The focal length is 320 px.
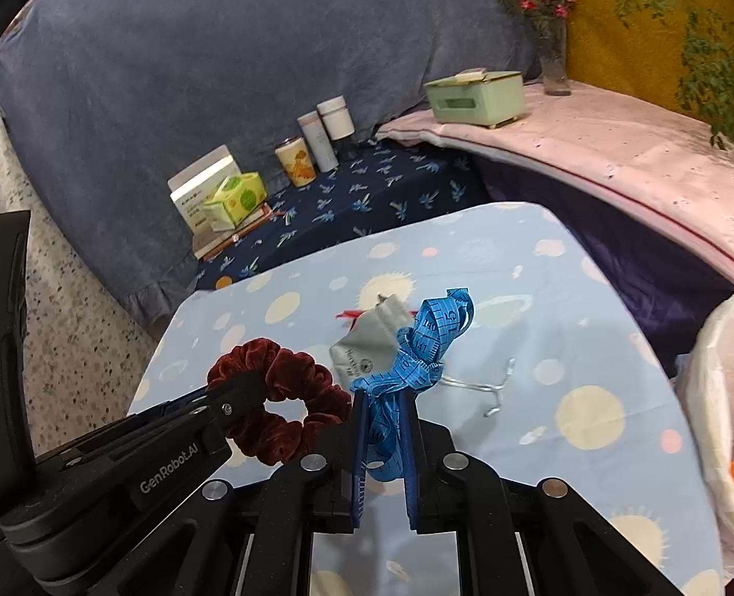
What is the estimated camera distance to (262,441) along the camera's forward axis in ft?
0.466

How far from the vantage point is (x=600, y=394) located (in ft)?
0.602

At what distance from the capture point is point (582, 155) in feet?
1.182

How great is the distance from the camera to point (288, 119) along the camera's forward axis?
0.822 metres

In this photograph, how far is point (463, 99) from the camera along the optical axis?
551mm

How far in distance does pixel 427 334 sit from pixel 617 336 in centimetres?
20.5

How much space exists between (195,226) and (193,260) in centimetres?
11.1

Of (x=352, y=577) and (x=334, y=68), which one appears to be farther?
(x=334, y=68)

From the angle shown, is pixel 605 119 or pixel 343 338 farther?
pixel 605 119

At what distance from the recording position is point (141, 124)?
2.061ft

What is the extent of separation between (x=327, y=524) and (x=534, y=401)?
197 millimetres

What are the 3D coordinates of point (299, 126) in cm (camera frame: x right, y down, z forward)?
(-20.4, -50.9, 84.6)

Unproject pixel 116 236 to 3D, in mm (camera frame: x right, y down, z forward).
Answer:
(-720, -192, 707)

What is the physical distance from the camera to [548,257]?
0.307 meters

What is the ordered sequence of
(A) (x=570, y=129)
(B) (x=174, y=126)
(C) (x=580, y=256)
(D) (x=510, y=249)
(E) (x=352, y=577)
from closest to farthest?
1. (E) (x=352, y=577)
2. (C) (x=580, y=256)
3. (D) (x=510, y=249)
4. (A) (x=570, y=129)
5. (B) (x=174, y=126)

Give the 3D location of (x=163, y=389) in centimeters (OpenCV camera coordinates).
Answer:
(-30.6, 12.9, 39.6)

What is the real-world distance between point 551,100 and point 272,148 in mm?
829

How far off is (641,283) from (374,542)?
0.643 m

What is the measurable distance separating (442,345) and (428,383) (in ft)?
0.052

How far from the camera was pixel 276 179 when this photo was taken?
91.4 centimetres

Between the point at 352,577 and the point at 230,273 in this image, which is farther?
the point at 230,273

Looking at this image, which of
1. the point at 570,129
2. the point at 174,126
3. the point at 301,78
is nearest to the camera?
the point at 570,129

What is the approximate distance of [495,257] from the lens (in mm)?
337
